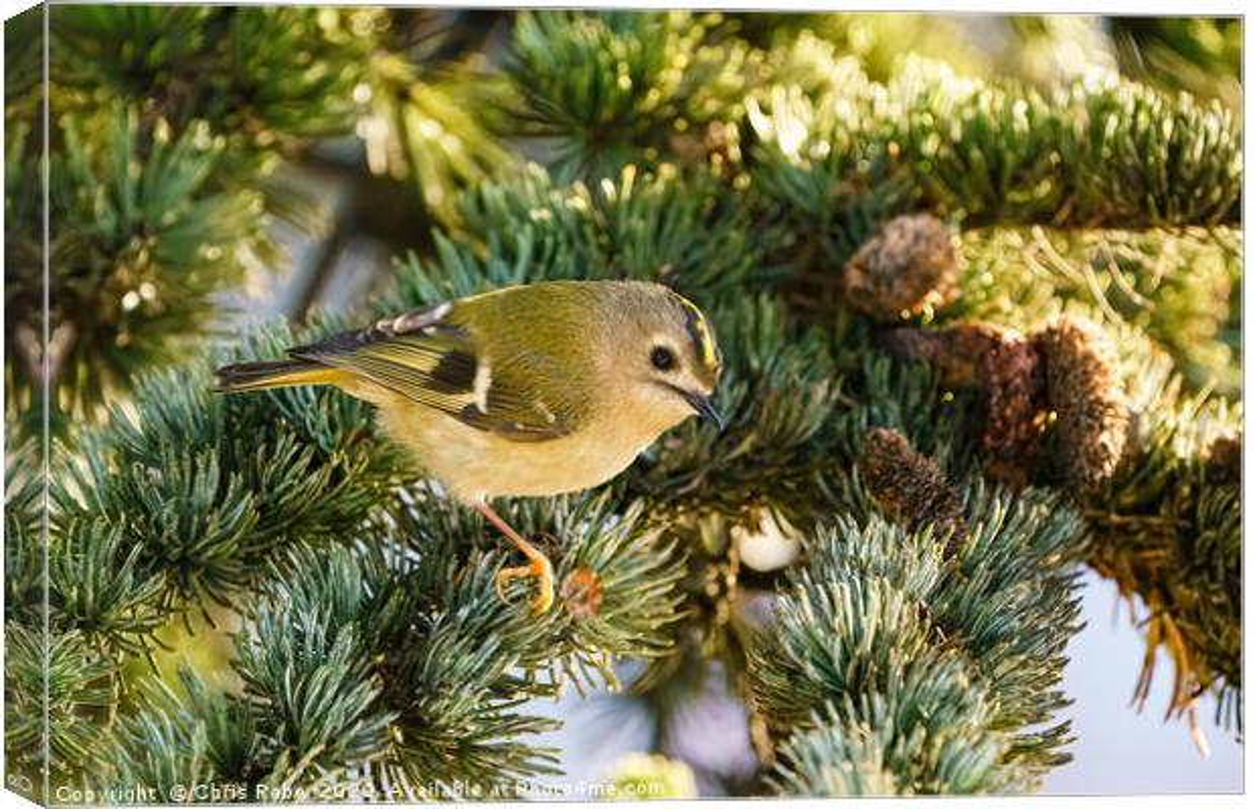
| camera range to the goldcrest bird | 0.464 m |
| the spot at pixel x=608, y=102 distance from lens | 0.527 m |
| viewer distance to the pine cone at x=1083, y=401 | 0.481 m |
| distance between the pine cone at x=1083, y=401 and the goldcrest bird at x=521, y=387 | 0.104 m |
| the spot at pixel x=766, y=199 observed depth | 0.532 m |
